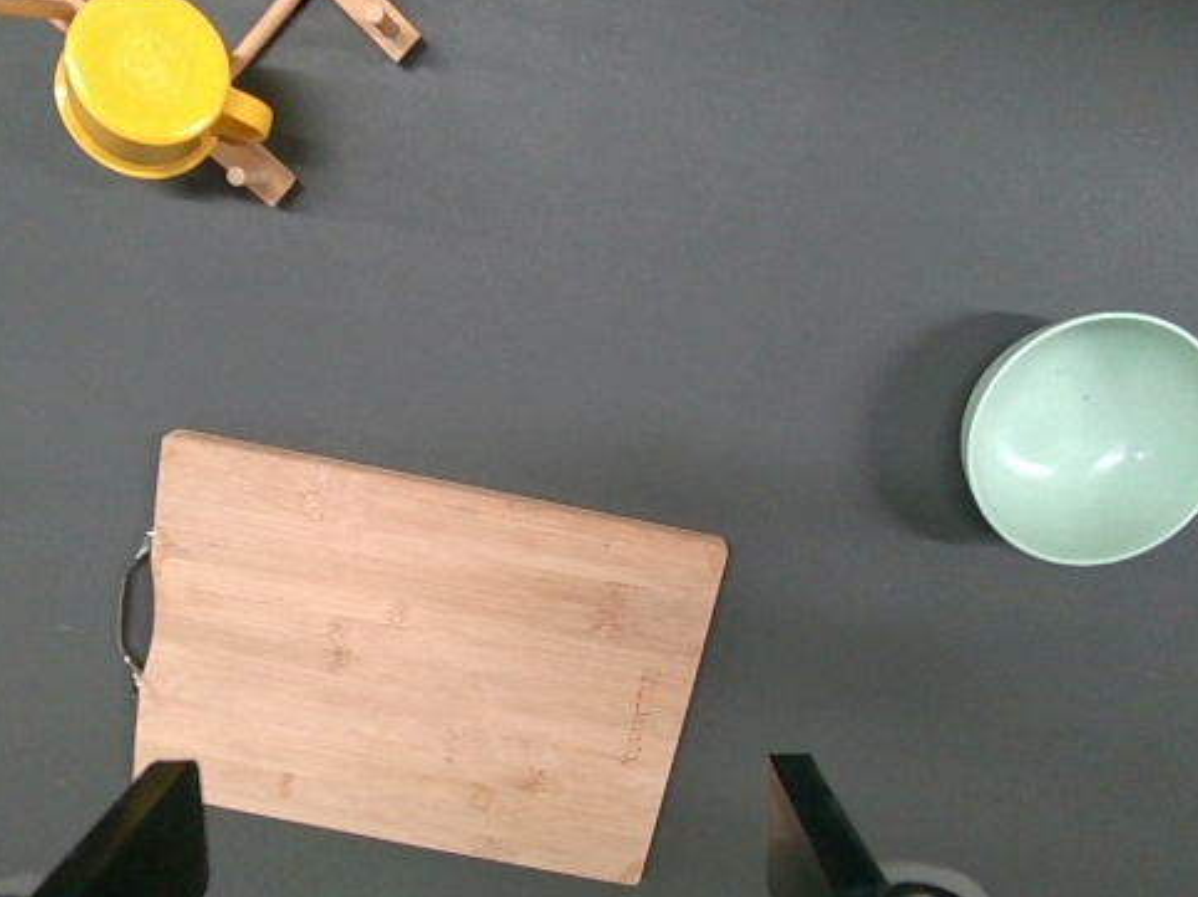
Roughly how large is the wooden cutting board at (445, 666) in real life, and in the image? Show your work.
True size ≈ 32.4 cm
Edge pixels: (155, 609), (684, 714)
Size in pixels = √((684 - 155)² + (714 - 609)²) = 539 px
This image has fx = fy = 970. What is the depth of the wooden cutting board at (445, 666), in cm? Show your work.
Depth = focal length × true size / size in pixels = 970 × 32.4 / 539 = 58.3 cm
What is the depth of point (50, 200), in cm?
52.7
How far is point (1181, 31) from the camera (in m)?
0.489
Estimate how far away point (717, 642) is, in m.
0.583
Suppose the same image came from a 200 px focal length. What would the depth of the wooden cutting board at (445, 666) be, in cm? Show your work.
Depth = focal length × true size / size in pixels = 200 × 32.4 / 539 = 12.0 cm
